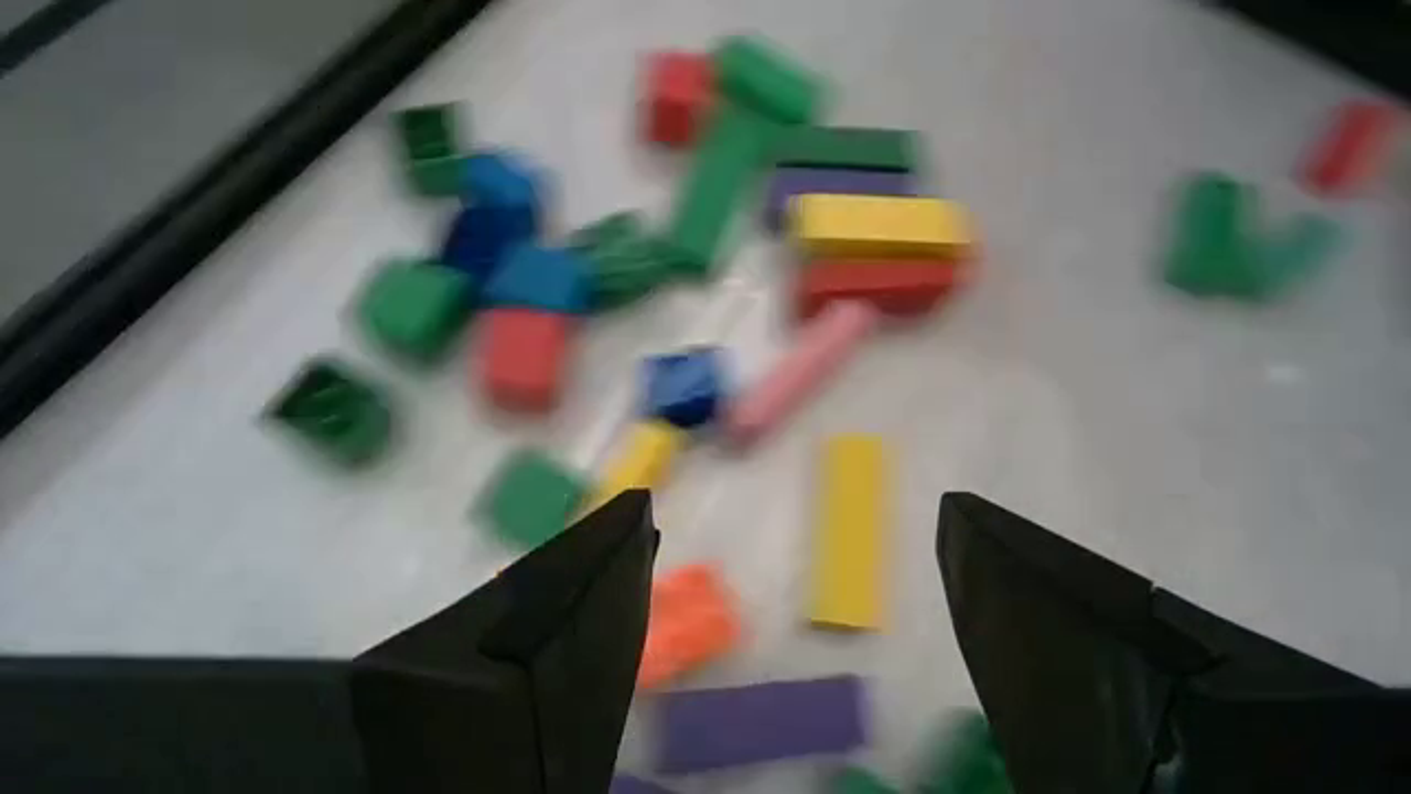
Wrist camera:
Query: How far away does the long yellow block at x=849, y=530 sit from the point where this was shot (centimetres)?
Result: Approximately 27.7 cm.
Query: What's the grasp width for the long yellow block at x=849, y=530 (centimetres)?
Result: Approximately 2.9 cm.
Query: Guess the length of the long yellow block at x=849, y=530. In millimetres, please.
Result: Approximately 76 mm.
